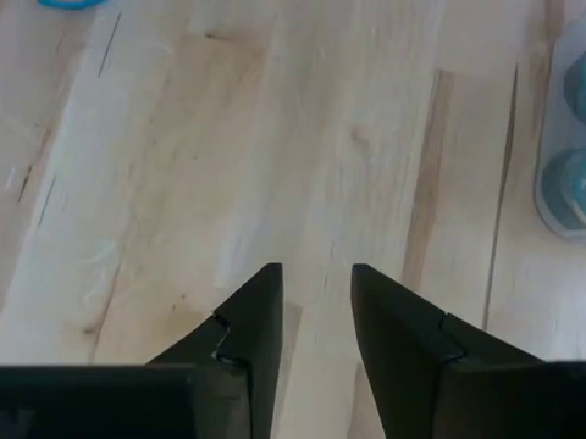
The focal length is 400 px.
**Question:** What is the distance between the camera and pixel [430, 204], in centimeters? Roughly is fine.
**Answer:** approx. 20 centimeters

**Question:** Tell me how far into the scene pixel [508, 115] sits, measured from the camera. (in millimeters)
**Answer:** approx. 209 millimeters

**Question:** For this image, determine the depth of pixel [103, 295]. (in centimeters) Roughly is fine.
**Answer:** approx. 18 centimeters

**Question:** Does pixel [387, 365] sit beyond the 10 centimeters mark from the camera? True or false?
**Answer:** false

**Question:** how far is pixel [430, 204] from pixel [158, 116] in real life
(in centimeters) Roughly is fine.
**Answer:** approx. 14 centimeters

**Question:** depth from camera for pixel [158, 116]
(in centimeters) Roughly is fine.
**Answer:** approx. 19 centimeters

